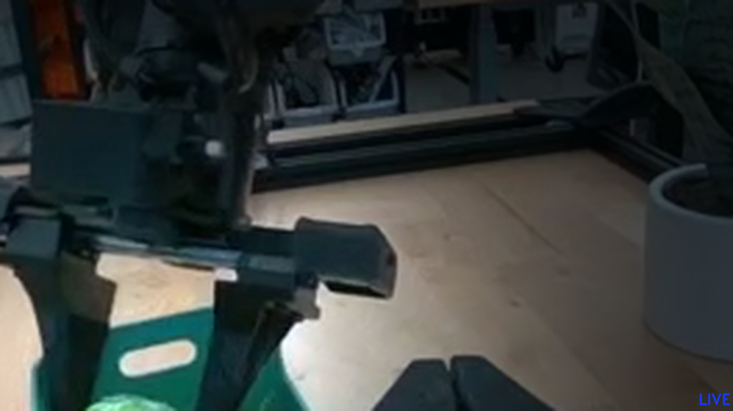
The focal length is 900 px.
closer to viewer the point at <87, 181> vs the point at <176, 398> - the point at <87, 181>
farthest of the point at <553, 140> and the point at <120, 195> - the point at <553, 140>
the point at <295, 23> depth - 0.31 meters
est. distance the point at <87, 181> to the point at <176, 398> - 0.12 meters
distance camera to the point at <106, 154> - 0.30 meters
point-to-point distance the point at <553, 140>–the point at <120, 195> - 0.53 meters
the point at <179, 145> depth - 0.30 meters
